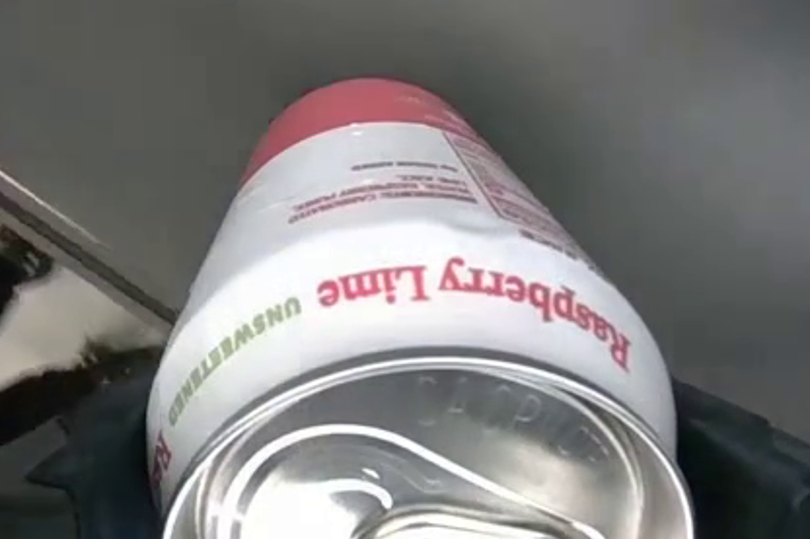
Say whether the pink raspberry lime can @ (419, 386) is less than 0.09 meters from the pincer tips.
Yes
